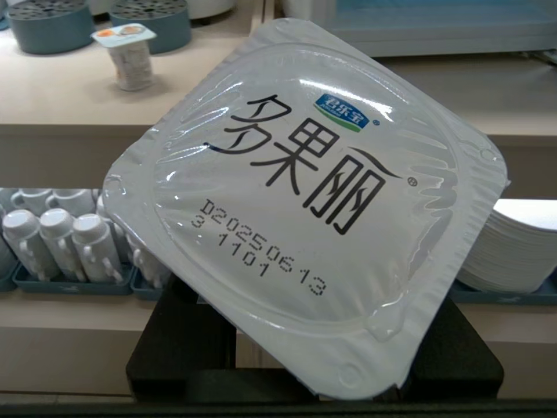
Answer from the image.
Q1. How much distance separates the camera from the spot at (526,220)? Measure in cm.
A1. 70.8 cm

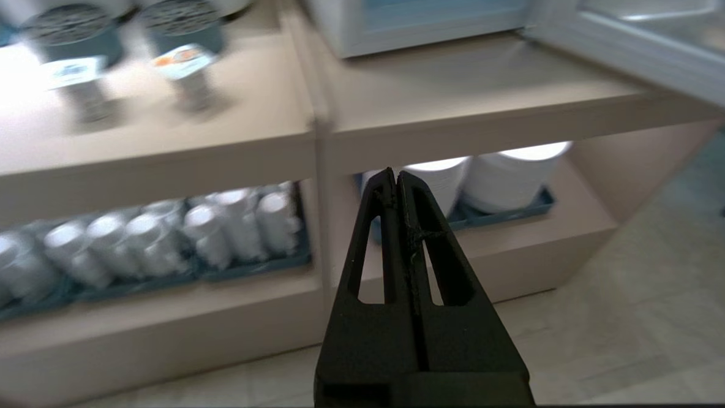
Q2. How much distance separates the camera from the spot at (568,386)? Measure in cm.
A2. 125.8 cm

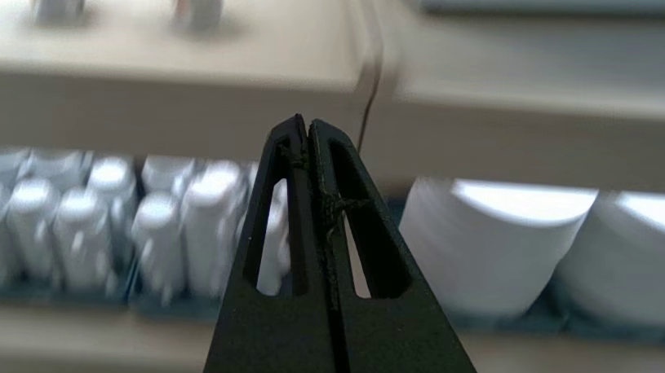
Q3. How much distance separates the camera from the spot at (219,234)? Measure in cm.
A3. 73.9 cm

